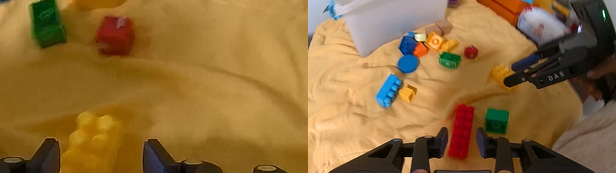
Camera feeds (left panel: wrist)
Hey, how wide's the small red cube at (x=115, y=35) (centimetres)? 2.6
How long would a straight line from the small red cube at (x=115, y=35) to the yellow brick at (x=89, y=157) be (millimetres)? 79
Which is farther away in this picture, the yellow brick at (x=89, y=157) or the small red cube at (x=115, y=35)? small red cube
